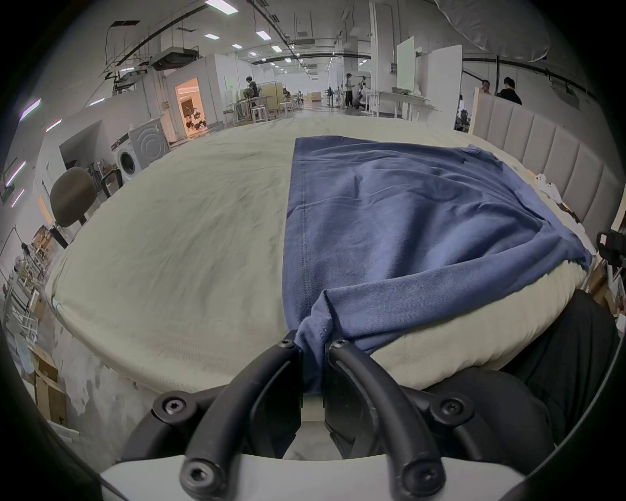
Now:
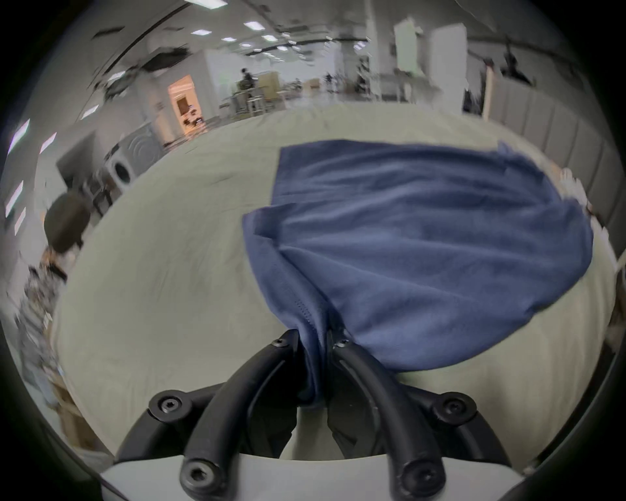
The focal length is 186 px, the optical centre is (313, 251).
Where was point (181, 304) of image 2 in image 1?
[228, 208]
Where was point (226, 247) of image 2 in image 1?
[263, 182]
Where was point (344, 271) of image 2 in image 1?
[341, 184]
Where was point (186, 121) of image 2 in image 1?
[189, 124]
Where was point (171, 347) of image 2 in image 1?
[217, 229]
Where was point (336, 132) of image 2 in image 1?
[336, 134]
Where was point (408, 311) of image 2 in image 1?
[378, 198]
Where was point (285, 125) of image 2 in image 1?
[294, 128]
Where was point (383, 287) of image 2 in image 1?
[363, 189]
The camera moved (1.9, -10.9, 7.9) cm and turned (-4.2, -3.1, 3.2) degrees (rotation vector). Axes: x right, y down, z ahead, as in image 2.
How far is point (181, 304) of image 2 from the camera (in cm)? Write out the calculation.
In image 1: (228, 208)
Lens distortion: too large to triangulate
Estimated depth ≈ 13.1 cm
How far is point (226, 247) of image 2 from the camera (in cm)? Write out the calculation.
In image 1: (263, 182)
Lens distortion: too large to triangulate
Estimated depth ≈ 16.3 cm
